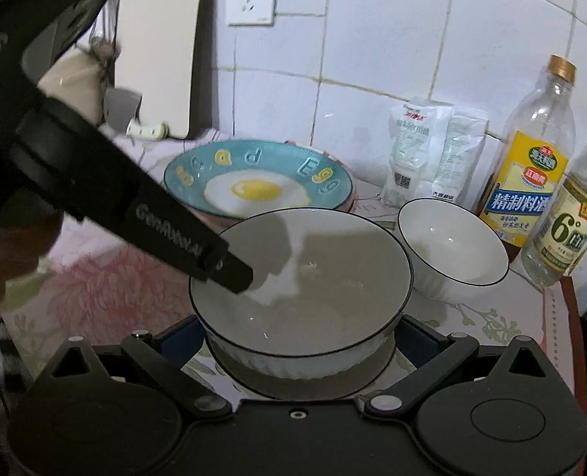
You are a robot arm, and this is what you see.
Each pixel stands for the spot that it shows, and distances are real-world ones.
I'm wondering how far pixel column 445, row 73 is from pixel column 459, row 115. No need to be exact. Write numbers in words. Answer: six centimetres
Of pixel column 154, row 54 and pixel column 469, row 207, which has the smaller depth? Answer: pixel column 469, row 207
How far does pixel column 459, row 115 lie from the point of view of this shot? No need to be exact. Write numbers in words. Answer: twenty-nine centimetres
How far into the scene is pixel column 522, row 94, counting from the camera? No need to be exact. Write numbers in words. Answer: twenty-four centimetres
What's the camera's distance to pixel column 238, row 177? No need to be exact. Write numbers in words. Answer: thirty-five centimetres
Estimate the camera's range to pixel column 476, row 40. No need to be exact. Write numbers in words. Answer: twenty-four centimetres
